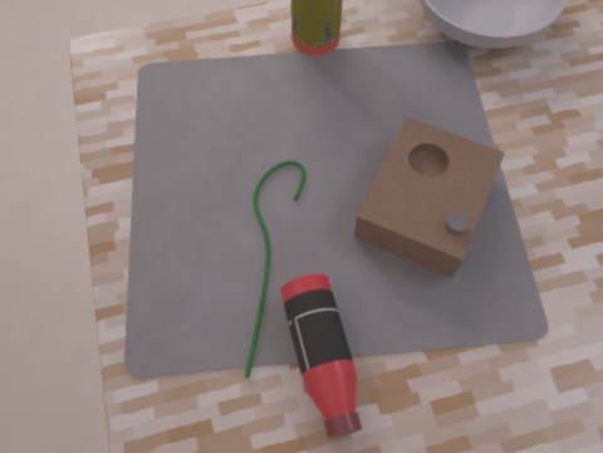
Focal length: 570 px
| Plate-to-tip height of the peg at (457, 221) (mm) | 9 |
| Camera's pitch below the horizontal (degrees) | 63 |
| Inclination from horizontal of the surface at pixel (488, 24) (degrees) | 0 |
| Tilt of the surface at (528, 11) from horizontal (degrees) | 26 |
